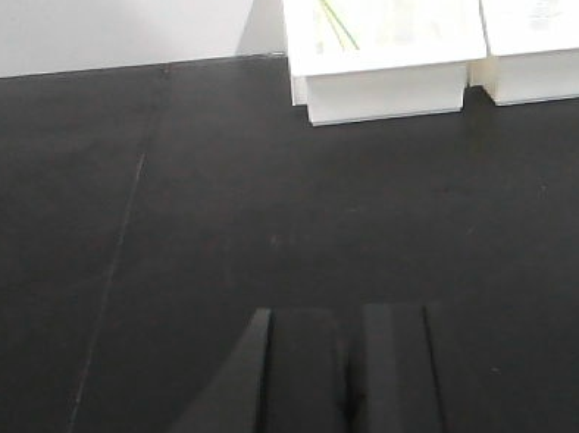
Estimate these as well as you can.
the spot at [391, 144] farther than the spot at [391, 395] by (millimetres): 474
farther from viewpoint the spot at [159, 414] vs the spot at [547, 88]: spot at [547, 88]
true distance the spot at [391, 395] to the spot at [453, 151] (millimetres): 471
